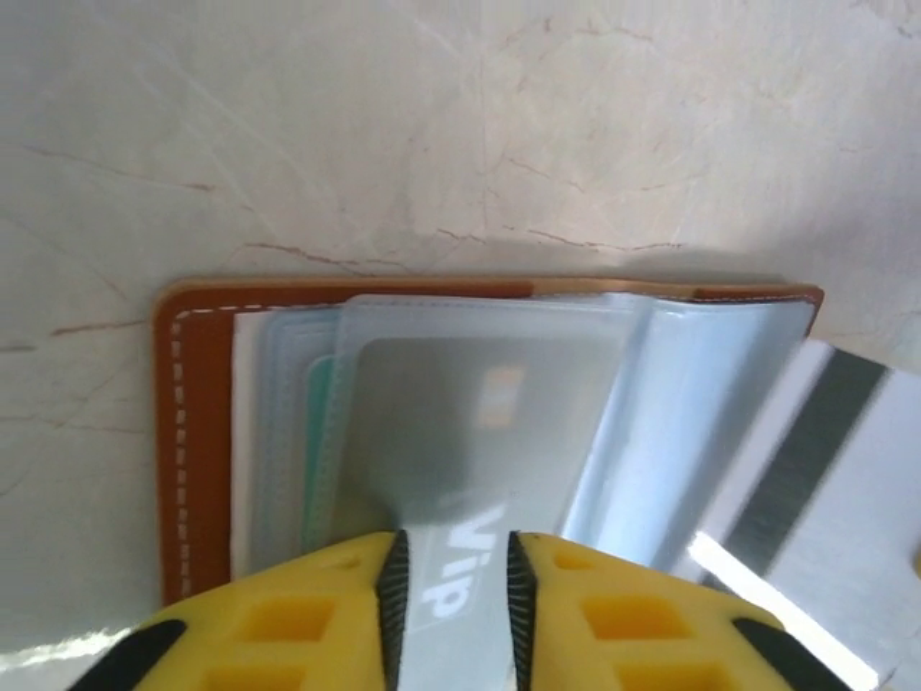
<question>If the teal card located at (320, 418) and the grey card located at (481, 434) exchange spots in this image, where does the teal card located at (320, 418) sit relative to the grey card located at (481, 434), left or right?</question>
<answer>Right</answer>
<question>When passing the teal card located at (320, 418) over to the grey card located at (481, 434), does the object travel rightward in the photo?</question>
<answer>Yes</answer>
